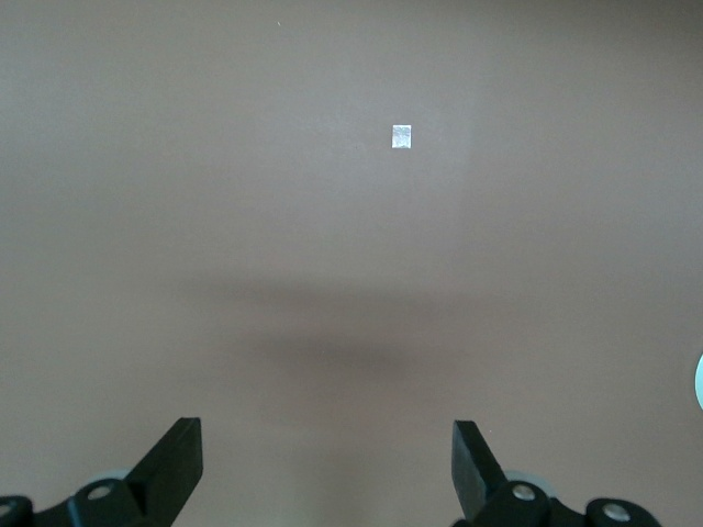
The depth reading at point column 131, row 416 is 62 centimetres.
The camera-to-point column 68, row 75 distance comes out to 54 centimetres.
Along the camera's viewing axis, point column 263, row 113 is 55 centimetres out.
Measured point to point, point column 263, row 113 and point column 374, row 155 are 15 centimetres apart.
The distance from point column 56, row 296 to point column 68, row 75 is 30 centimetres.
